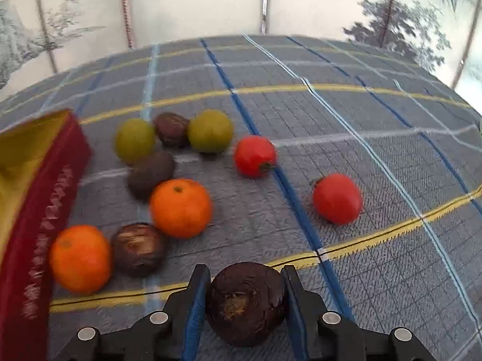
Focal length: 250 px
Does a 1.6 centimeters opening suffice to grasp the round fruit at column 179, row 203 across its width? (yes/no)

no

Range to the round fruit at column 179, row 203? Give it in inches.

5.3 inches

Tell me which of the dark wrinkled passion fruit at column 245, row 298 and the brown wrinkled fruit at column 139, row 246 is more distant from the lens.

the brown wrinkled fruit

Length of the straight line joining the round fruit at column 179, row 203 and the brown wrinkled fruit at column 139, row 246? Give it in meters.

0.033 meters

